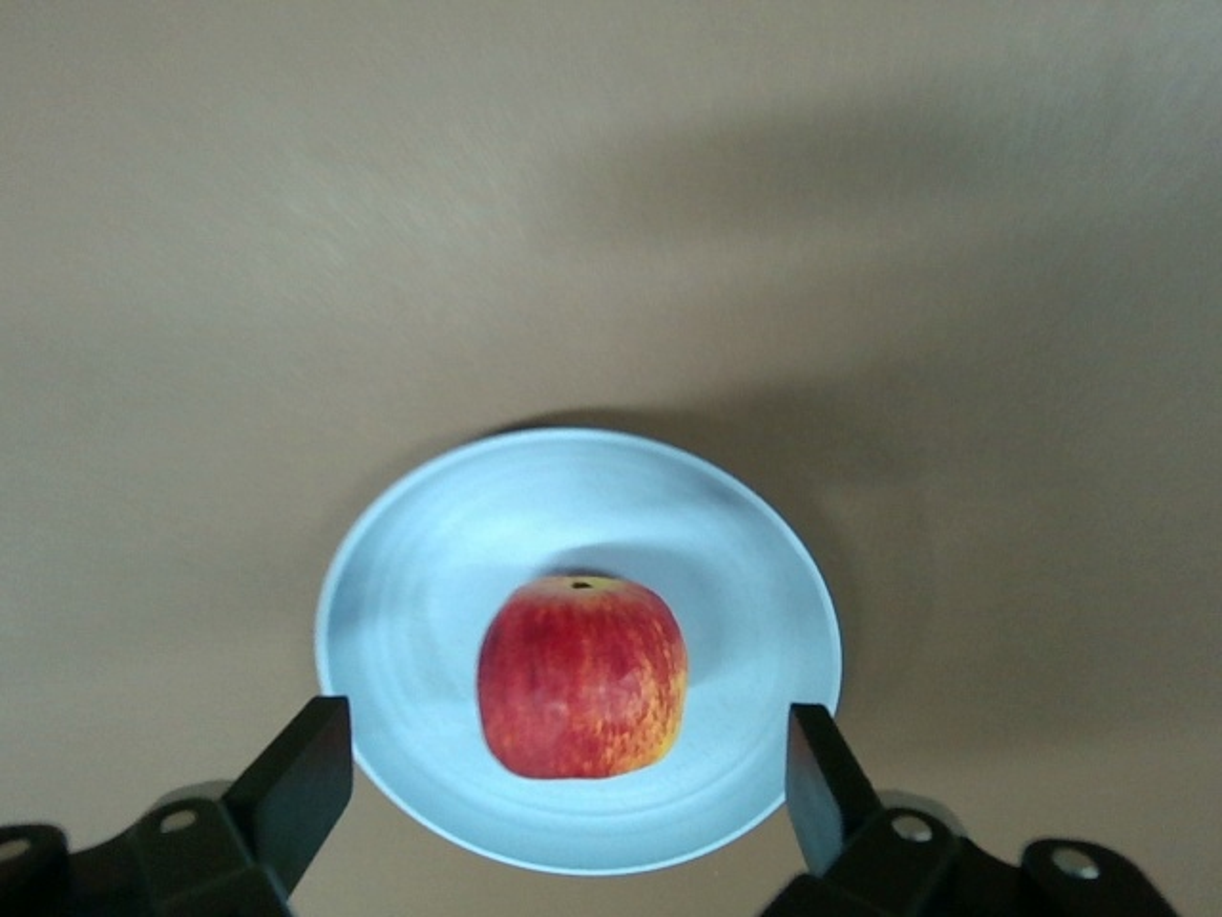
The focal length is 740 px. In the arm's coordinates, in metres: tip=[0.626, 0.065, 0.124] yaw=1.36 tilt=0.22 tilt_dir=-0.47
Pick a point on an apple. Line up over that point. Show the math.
Apple: at (581, 679)
Where the gripper would land: (595, 601)
Offset right in the picture ≈ -0.004 m
Offset up in the picture ≈ -0.015 m
Picture right, in the arm's axes = (cos(yaw), sin(yaw)) = (cos(1.36), sin(1.36)) = (0.209, 0.978)
Picture up, in the arm's axes = (-sin(yaw), cos(yaw)) = (-0.978, 0.209)
Move = offset right * picture right + offset up * picture up = -0.004 * (0.209, 0.978) + (-0.015) * (-0.978, 0.209) = (0.014, -0.007) m
Target = tip + move = (0.626, 0.065) + (0.014, -0.007) = (0.640, 0.058) m
Distance to move = sqrt(0.014^2 + (-0.007)^2) = 0.016 m
Lined up before the move (within 0.02 m)? 0.016 < 0.02, so yes
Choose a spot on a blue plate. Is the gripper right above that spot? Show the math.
Blue plate: at (413, 572)
Where the gripper would land: (595, 601)
Offset right in the picture ≈ -0.076 m
Offset up in the picture ≈ -0.014 m (measured parallel to the ground, though from here the point appears above the landing spot)
Picture right, in the arm's axes = (cos(yaw), sin(yaw)) = (cos(1.36), sin(1.36)) = (0.209, 0.978)
Picture up, in the arm's axes = (-sin(yaw), cos(yaw)) = (-0.978, 0.209)
Move = offset right * picture right + offset up * picture up = -0.076 * (0.209, 0.978) + (-0.014) * (-0.978, 0.209) = (-0.002, -0.077) m
Target = tip + move = (0.626, 0.065) + (-0.002, -0.077) = (0.624, -0.012) m
Distance to move = sqrt((-0.002)^2 + (-0.077)^2) = 0.077 m
Lined up (within 0.02 m)? 0.077 >= 0.02, so no
